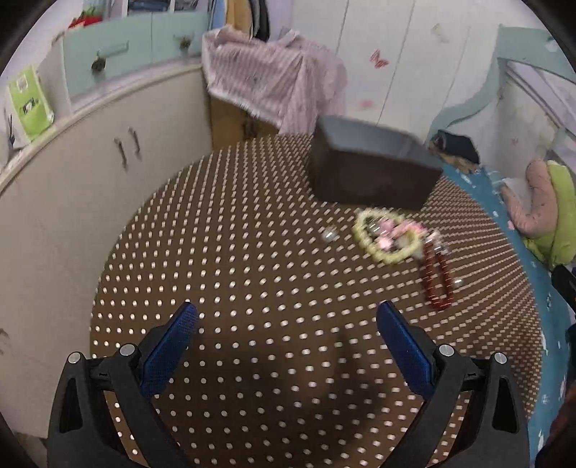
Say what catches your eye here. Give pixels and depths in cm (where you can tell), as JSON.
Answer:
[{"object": "tiny silver bead", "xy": [329, 235], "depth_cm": 20.6}, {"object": "round dotted table", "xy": [230, 274], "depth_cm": 17.1}, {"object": "dark red bead bracelet", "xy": [437, 277]}, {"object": "grey box", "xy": [371, 169], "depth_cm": 20.3}, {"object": "pale green bead bracelet", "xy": [387, 238]}]

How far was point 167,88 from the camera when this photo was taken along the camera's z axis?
597mm

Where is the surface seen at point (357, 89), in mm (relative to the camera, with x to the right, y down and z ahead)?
(466, -1035, 1209)

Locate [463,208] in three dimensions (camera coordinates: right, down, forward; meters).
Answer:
(0.285, -0.054, 0.281)

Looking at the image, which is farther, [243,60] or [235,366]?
[243,60]

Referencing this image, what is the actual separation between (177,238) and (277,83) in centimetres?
76.3

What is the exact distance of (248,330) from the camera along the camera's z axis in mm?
144

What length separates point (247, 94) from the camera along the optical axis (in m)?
0.76

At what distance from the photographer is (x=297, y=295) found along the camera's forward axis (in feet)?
0.54

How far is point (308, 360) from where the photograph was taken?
0.14 m

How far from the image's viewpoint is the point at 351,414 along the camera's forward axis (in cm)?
11.1

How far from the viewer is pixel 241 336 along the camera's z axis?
0.463 ft

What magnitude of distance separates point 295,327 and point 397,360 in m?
0.08

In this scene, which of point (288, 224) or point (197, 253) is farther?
point (288, 224)

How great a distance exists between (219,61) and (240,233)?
92.6 cm

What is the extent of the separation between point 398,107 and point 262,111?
3.462 ft

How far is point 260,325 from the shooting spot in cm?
14.8

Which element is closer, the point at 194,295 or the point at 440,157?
the point at 194,295
